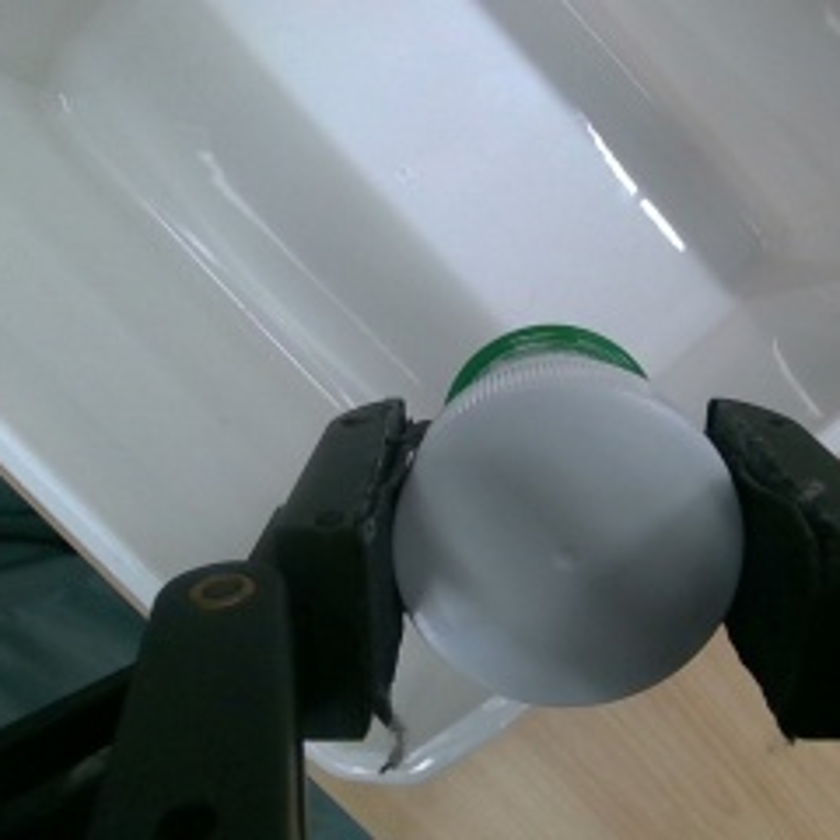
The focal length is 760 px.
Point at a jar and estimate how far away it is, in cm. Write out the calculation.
Pixel: (561, 533)
Endpoints: (441, 412), (689, 659)
Span in pixels = sqrt((689 - 441)^2 + (659 - 412)^2) = 350 px
Physical span ≈ 3.9 cm
Depth = focal length * physical span / span in pixels = 760 * 3.9 / 350 = 8.5 cm
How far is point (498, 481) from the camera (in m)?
0.083
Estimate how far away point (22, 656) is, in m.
0.433
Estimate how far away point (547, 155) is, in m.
0.249
